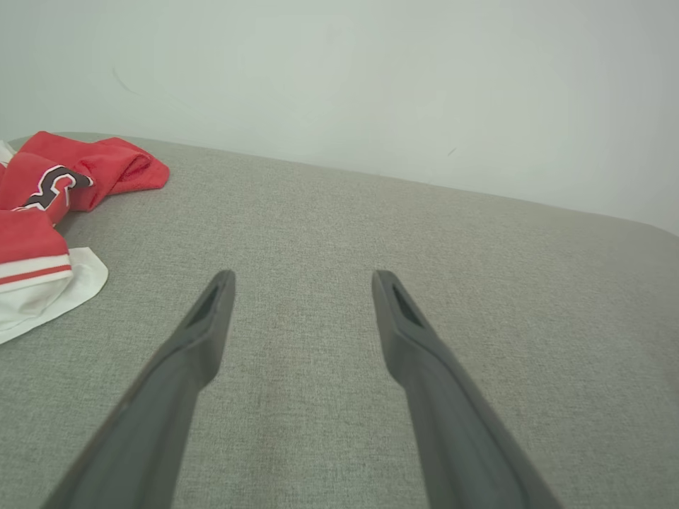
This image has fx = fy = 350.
Does point 450,391 fall at a range of less than 0.04 metres from the camera?
=> No
So how much further back is point 566,144 than point 121,158, then? Tell me briefly.
=> 0.371 metres behind.
Tell me the distance between the camera and point 468,180. Tell me briefly.
=> 0.690 metres.
depth check: point 583,374 vs point 126,115, which is farther
Answer in a sentence.
=> I'd go with point 126,115.
How far away does point 580,83 sit from the point where this was shot? Tell me briefly.
=> 0.596 metres from the camera.
what's the real distance point 583,374 to point 450,391
Tell me briefly.
=> roughly 0.276 metres
